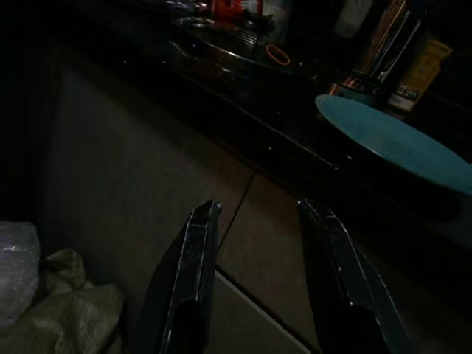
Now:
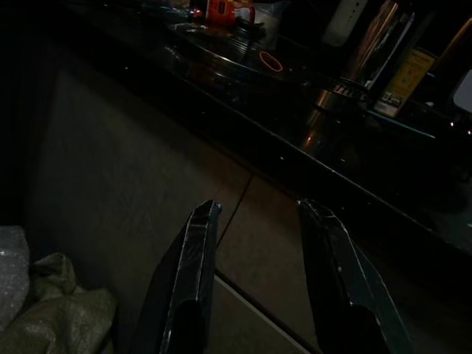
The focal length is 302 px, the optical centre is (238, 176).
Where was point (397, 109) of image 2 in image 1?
[413, 103]
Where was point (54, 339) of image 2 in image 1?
[63, 334]
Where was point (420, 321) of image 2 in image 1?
[431, 329]
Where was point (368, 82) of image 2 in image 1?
[381, 73]
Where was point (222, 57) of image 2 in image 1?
[228, 52]
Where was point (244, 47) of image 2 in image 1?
[252, 41]
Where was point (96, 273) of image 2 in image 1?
[105, 269]
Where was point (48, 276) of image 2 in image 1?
[58, 272]
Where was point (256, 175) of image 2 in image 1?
[258, 173]
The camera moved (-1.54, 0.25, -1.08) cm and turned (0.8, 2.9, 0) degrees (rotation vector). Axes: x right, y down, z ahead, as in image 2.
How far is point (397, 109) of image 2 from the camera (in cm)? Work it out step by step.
Match in image 1: (413, 103)
Lens distortion: small
Without the rotation = (413, 103) rotated by (-0.8, -2.9, 0) degrees = (393, 109)
Parallax in x = 393 - 397 = -4 px, too small to triangulate
Estimated depth ≈ 57.6 cm
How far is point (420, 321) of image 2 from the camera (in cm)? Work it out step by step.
Match in image 1: (431, 329)
Lens distortion: small
Without the rotation = (431, 329) rotated by (-0.8, -2.9, 0) degrees = (411, 330)
Parallax in x = 411 - 420 = -9 px, too small to triangulate
Estimated depth ≈ 30.9 cm
